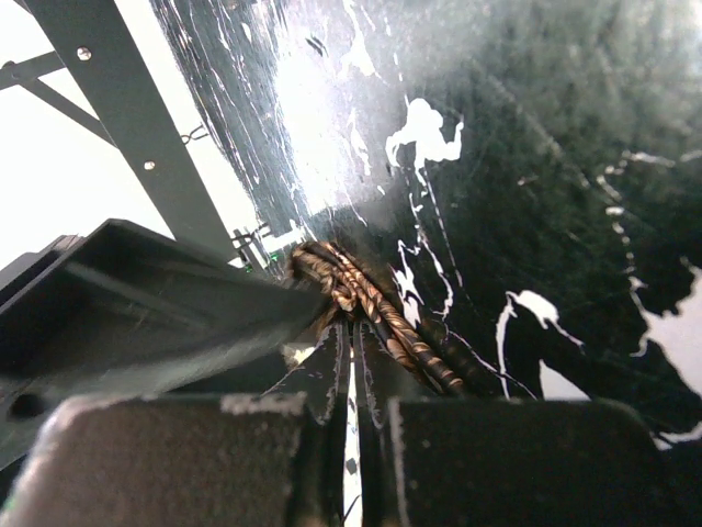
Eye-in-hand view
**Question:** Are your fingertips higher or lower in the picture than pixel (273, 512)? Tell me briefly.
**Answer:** In the picture, the fingertips appear higher than pixel (273, 512).

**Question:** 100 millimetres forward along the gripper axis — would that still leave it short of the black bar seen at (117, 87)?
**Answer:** Yes

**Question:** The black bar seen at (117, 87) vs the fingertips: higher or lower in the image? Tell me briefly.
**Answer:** In the image, the black bar seen at (117, 87) appears higher than the fingertips.

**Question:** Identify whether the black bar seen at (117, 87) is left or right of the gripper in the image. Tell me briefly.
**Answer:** The black bar seen at (117, 87) is positioned to the gripper's left.

